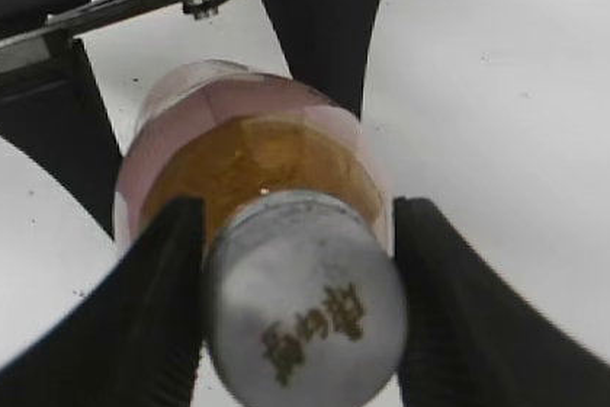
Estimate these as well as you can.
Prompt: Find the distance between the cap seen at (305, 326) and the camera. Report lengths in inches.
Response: 3.8

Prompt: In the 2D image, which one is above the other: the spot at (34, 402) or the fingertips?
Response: the fingertips

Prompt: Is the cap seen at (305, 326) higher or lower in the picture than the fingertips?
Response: lower

